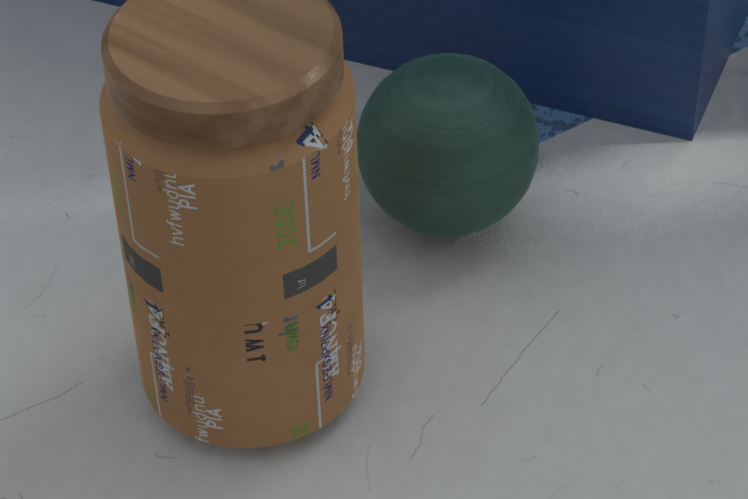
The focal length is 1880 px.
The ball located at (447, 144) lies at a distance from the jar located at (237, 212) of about 10.8 cm.
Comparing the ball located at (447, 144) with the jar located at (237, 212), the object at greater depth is the ball.
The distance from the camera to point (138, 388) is 54.8 cm.
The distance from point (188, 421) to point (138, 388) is 3.2 cm.
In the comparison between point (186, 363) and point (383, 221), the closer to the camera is point (186, 363).
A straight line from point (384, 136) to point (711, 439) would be 13.1 cm long.
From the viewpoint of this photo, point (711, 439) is 52.9 cm away.
